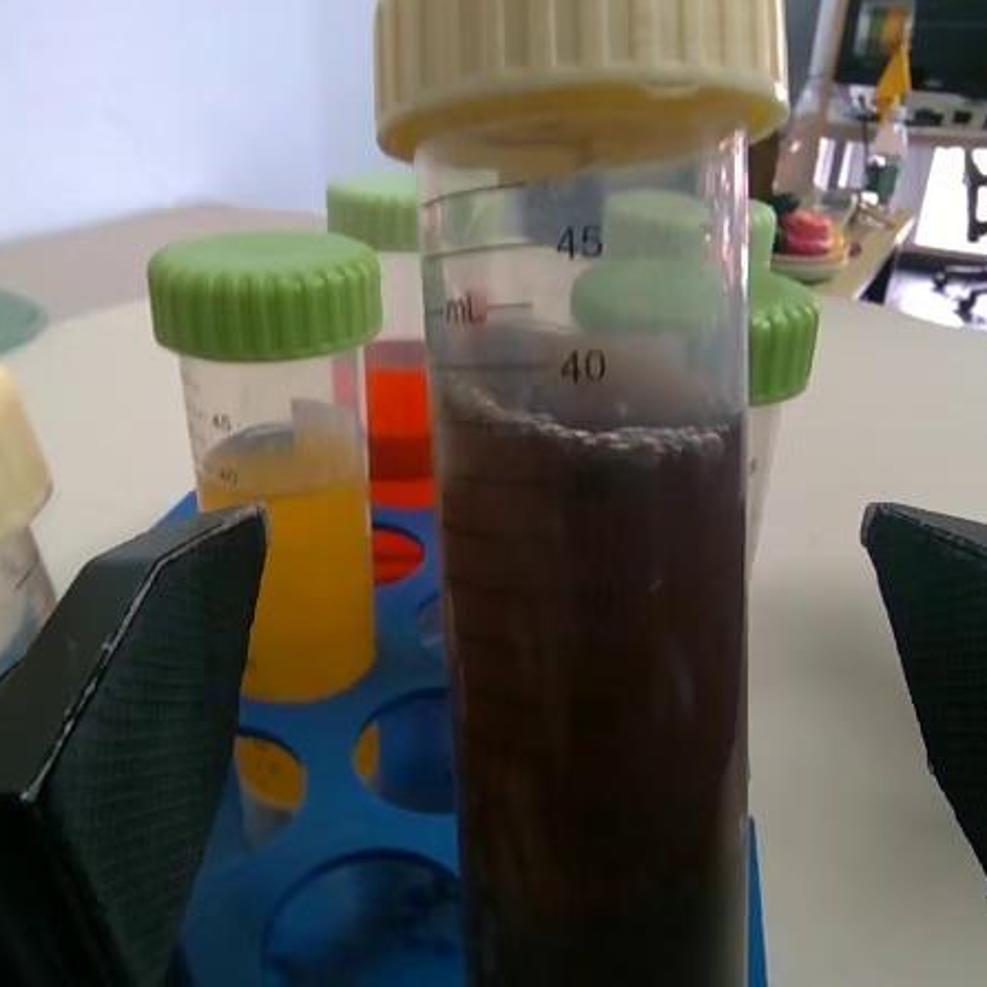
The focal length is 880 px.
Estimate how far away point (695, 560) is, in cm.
7.7
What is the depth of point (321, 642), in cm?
14.4
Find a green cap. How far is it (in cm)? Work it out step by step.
Pixel: (257, 295)
Opposite edges: (151, 296), (379, 296)
Size in the image = 379 − 151 = 228 px
Actual size ≈ 3.3 cm
Distance from the camera = focal length × actual size ÷ size in the image = 880 × 3.3 ÷ 228 = 12.7 cm
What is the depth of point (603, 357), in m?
0.073
